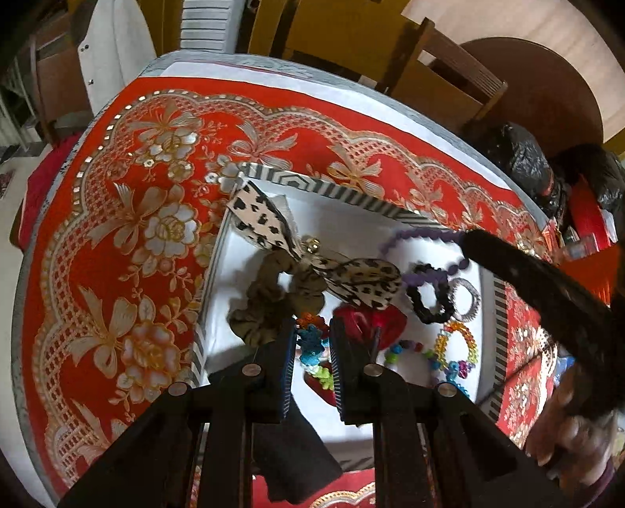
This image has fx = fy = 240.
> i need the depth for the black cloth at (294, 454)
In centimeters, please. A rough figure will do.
Depth: 11 cm.
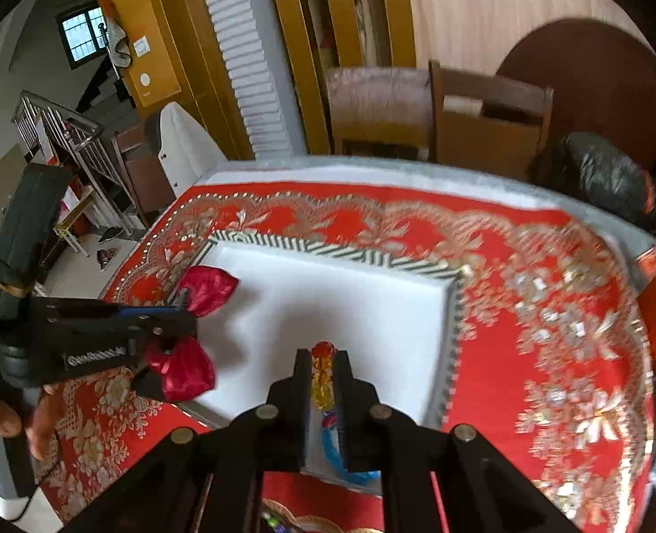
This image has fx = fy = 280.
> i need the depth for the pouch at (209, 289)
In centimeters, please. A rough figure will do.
Depth: 20 cm.
